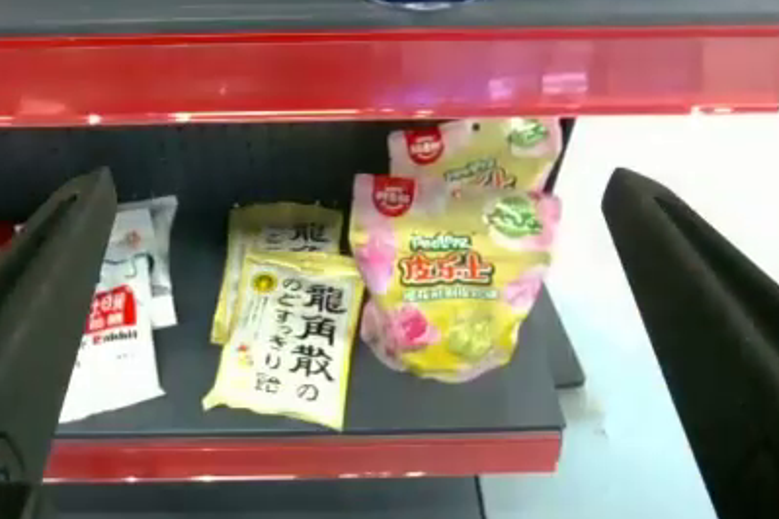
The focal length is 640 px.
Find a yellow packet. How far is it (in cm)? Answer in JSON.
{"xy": [295, 322], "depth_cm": 64.9}
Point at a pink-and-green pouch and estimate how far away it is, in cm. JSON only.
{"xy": [457, 252], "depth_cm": 54.7}
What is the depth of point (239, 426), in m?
0.60
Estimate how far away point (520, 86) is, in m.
0.29
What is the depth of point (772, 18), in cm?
28.1
